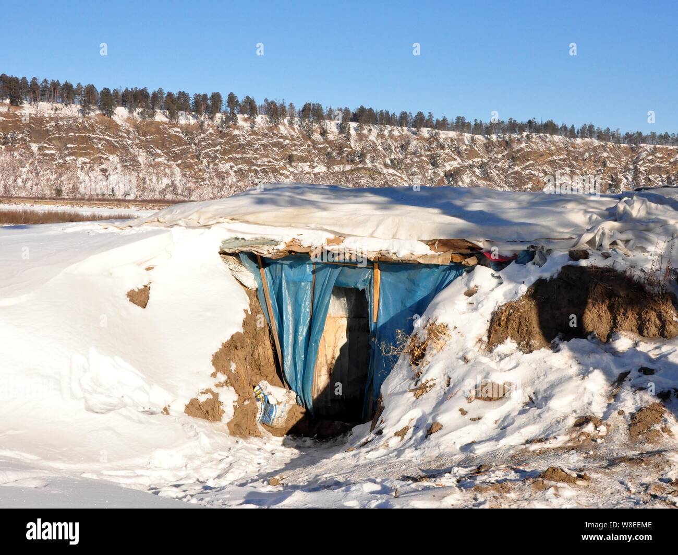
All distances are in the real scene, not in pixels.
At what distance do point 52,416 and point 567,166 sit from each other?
45.7 metres

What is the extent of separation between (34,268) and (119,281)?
3.15 ft

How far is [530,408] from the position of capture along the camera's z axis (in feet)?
16.9

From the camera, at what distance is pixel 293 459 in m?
6.65

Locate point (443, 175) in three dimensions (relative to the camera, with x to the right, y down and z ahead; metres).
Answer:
(7.66, -7.49, 43.88)

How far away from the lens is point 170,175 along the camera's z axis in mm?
38812

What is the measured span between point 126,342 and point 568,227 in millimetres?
5221

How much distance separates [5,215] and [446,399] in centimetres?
1505

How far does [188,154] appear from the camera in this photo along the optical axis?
41188mm

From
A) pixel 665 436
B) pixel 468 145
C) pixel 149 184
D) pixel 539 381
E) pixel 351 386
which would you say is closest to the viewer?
pixel 665 436

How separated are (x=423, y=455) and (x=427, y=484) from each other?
939 mm

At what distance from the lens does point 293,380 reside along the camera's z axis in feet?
26.7

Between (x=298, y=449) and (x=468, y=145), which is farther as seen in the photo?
(x=468, y=145)

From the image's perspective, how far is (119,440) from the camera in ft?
18.4

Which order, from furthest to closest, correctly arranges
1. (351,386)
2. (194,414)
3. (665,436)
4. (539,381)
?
(351,386), (194,414), (539,381), (665,436)

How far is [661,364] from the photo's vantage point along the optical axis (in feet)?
16.5

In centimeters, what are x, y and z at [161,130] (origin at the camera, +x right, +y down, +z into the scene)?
(-1277, -1058, 4309)

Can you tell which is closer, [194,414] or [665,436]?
[665,436]

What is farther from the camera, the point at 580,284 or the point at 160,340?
the point at 160,340

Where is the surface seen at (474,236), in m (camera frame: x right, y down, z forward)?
(1.59, -0.48, 7.03)

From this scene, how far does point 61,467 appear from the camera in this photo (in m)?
4.88

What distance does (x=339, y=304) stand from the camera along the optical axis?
335 inches

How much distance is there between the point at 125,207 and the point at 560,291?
66.7ft
